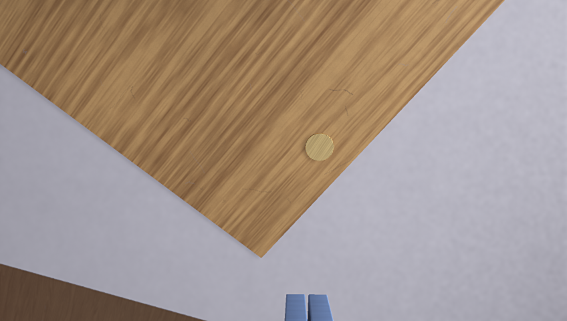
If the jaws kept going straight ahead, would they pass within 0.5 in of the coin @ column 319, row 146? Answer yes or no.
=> No
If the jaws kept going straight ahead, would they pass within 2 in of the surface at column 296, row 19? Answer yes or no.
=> No
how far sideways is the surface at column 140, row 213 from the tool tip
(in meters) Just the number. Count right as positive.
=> -0.132
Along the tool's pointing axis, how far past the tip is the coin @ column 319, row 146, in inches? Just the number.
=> 8.9
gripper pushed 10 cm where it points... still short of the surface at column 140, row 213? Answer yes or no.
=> Yes
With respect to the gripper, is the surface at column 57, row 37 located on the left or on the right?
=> left
